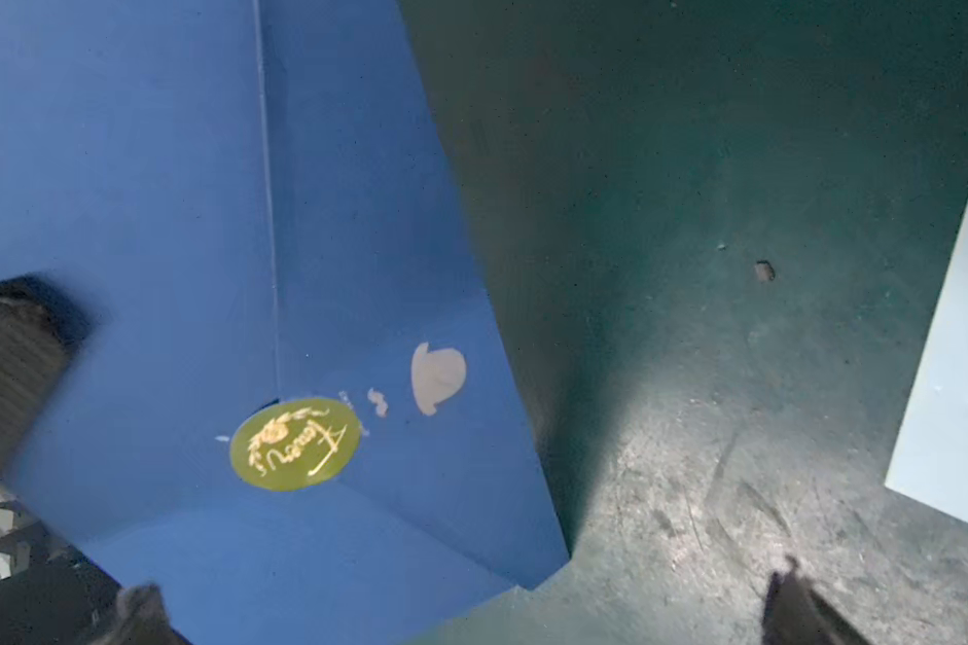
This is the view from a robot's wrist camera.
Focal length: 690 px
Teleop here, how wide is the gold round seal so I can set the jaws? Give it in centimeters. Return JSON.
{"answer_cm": 3.3}
